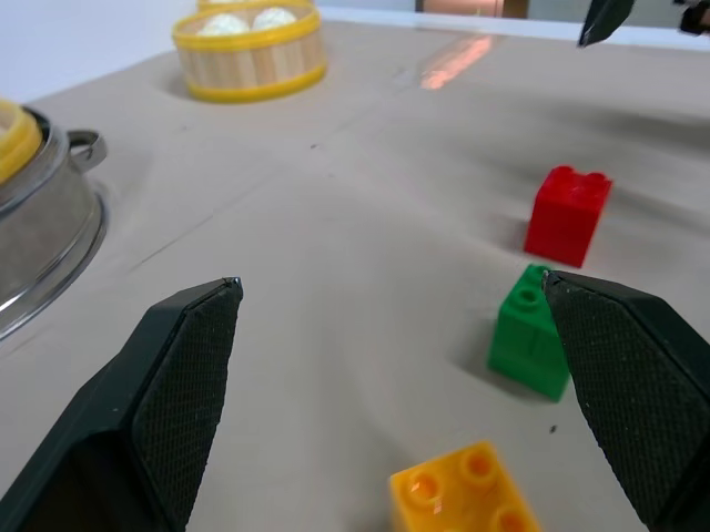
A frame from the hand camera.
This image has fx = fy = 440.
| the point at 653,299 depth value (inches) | 2.9 |
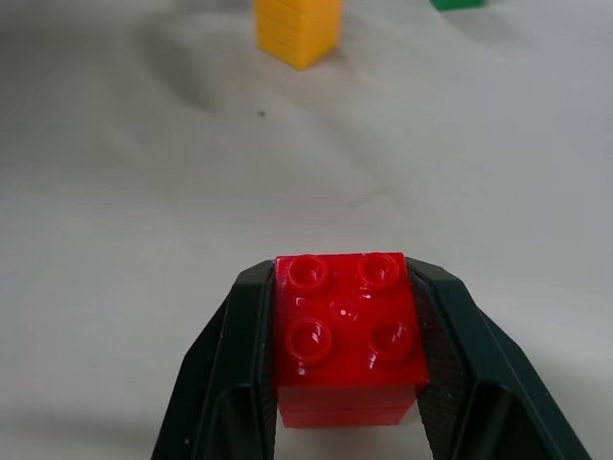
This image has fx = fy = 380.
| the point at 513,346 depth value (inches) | 2.5 |
